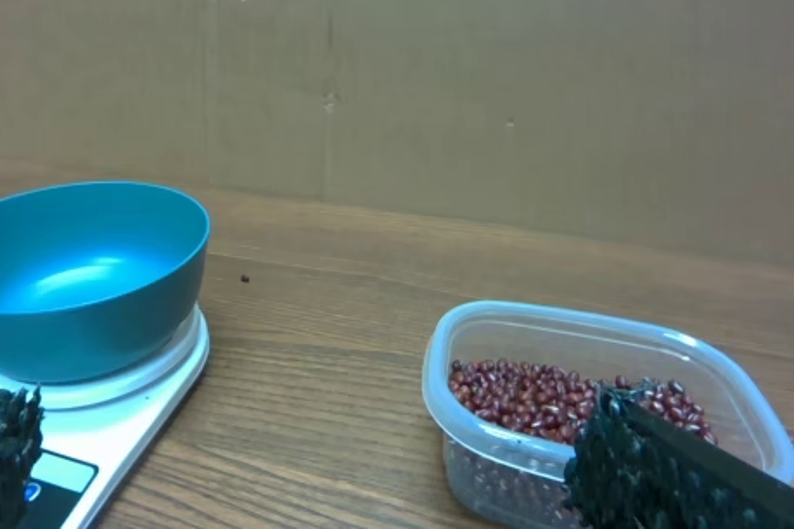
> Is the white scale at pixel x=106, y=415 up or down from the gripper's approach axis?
down
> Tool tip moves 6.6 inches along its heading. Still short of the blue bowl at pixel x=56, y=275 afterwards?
yes
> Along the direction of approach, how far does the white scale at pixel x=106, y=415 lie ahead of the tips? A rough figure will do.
6 inches
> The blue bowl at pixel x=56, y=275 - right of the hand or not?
no
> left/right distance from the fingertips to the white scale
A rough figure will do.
left by 5 inches
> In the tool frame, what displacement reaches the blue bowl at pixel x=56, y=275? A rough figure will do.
left by 7 inches; down by 5 inches; forward by 11 inches
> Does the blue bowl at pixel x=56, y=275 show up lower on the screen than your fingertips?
no
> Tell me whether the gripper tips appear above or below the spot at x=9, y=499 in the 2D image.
above
